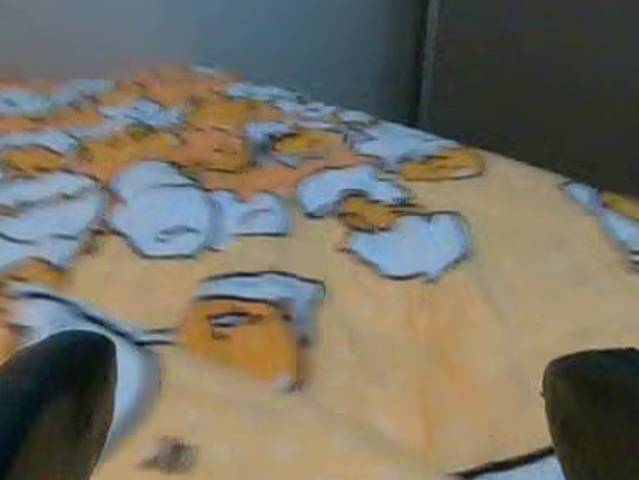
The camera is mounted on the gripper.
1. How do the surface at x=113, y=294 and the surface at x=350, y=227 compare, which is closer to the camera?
The closer one is the surface at x=113, y=294.
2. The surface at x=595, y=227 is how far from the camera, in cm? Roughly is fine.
The camera is 72 cm from the surface at x=595, y=227.
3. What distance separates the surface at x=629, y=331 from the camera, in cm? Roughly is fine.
Maybe 56 cm.
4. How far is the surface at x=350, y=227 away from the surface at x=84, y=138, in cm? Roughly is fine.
Just about 49 cm.
